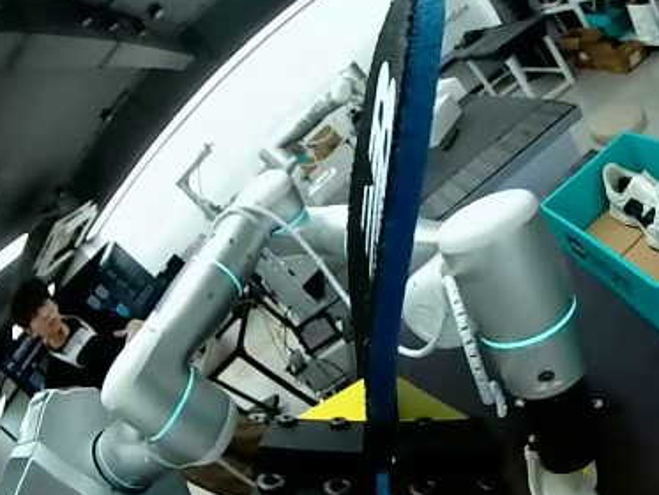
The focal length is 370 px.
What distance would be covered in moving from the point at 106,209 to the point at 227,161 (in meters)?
2.082

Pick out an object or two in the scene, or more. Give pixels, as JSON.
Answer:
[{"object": "insole", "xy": [384, 163]}]

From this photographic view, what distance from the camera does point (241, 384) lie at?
336.7 cm

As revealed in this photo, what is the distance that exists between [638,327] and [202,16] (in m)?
5.131

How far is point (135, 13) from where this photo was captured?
2785 mm

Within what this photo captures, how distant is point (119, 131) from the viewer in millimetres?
4476

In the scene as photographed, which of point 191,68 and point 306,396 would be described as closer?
point 306,396

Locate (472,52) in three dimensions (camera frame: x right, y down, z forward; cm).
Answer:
(142.8, -205.5, 328.2)

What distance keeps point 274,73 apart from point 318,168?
137.4 cm

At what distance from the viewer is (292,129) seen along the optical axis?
1518 mm

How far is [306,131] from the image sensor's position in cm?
156.2

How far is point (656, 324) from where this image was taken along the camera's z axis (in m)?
0.429

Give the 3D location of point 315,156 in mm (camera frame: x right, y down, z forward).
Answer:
(-190, -1121, 4510)

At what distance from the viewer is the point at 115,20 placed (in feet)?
7.542

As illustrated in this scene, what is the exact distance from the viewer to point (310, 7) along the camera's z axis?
4.005 meters

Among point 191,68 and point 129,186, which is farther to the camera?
point 129,186

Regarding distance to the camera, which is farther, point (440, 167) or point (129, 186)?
point (129, 186)

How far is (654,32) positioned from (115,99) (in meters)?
6.118
